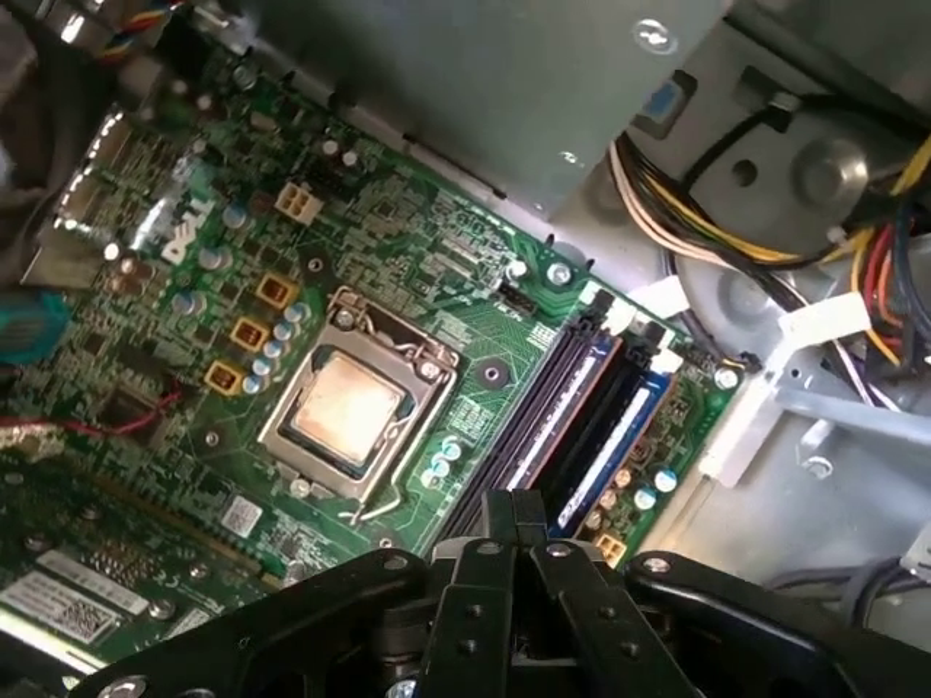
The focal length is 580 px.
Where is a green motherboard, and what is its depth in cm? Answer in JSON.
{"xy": [306, 345], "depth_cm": 20.6}
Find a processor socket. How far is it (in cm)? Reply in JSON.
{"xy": [373, 381], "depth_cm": 20.5}
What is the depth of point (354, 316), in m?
0.208
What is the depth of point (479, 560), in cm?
11.4
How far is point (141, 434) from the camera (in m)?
0.209
